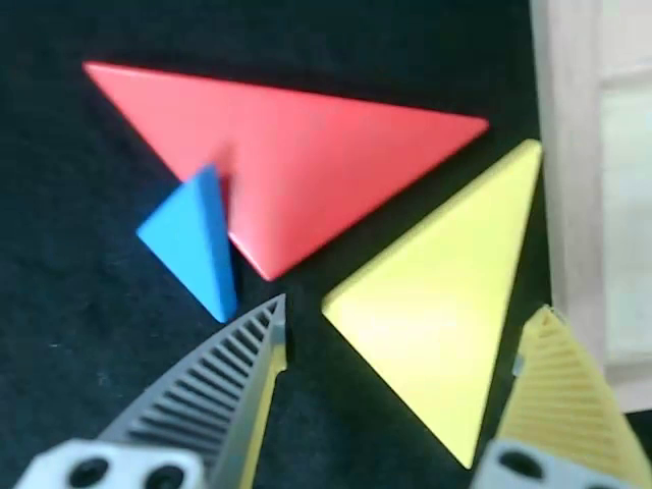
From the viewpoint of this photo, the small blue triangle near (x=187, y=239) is 11.6 centimetres away.
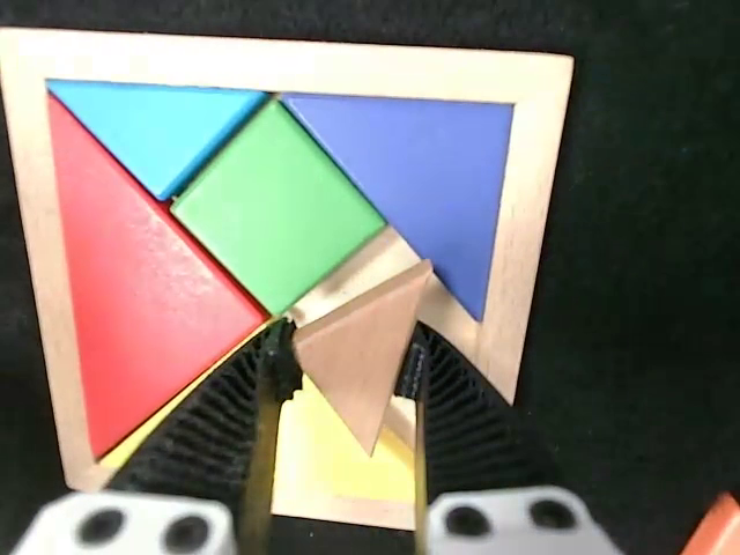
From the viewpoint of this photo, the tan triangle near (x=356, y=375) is 11.6 centimetres away.
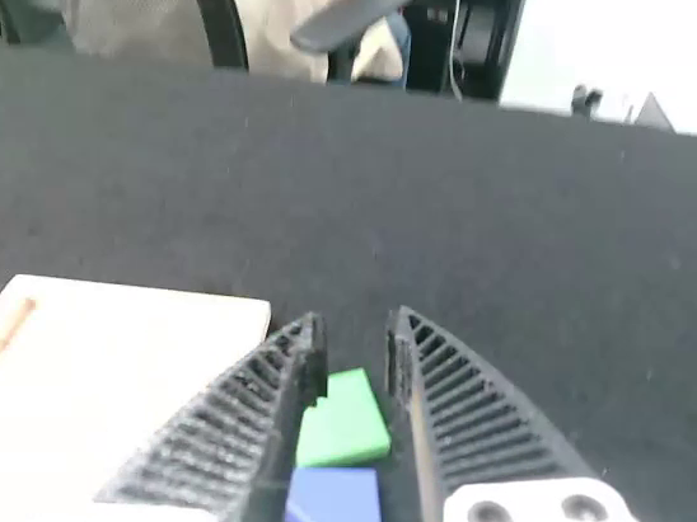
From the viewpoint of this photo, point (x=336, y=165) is 34.8 centimetres away.
